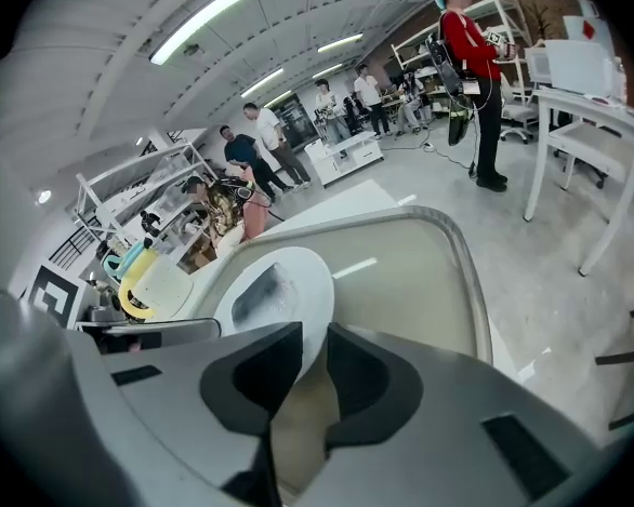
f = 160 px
Operator: What is the distance between the camera and pixel [362, 267]? Give it in cm. Round it. Leave out the unit.
Robot: 16
Operator: What distance separates pixel [435, 179] from the camera? Give it in cm. Round it. Leave out the unit.
Robot: 122
Operator: Give the depth of pixel [214, 224] relative to the camera. Give it in cm. Round it. Leave out the unit.
Robot: 152
Operator: What depth would a depth sensor at the camera report for pixel [387, 282]? Give it in cm. Round it. Leave out the unit.
Robot: 14
Operator: Tell me the distance from the viewpoint to pixel [428, 264]. Give it in cm. Round it. Leave out the unit.
Robot: 13
Operator: Estimate the distance from the camera to pixel [405, 106]. Give it in cm. Round it. Leave out the unit.
Robot: 207
Operator: Tell me the distance between pixel [362, 267] and pixel [387, 282]. Give it in cm. Round it. Leave out the unit.
Robot: 3
Operator: What's the distance to pixel [287, 200] from the camera position? Give it in cm. Round it. Leave out the unit.
Robot: 272
